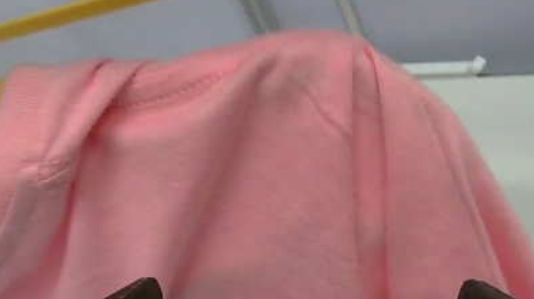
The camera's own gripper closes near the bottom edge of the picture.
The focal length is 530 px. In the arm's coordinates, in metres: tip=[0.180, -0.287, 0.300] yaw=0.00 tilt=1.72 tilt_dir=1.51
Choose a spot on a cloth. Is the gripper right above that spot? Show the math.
Cloth: pixel (258, 249)
Where the gripper would land: below the picture
Gap right in the picture ≈ -0.018 m
Gap up in the picture ≈ 0.021 m
Picture right, in the arm's axes = (cos(yaw), sin(yaw)) = (cos(0.00), sin(0.00)) = (1.000, 0.000)
Picture up, in the arm's axes = (-sin(yaw), cos(yaw)) = (0.000, 1.000)
Move = gap right × picture right + gap up × picture up = -0.018 × (1.000, 0.000) + 0.021 × (0.000, 1.000) = (-0.018, 0.021) m
New position = tip + move = (0.180, -0.287) + (-0.018, 0.021) = (0.162, -0.266) m
Length of the move = √((-0.018)² + 0.021²) = 0.028 m
Lined up (within 0.02 m)? 0.028 ≥ 0.02, so no
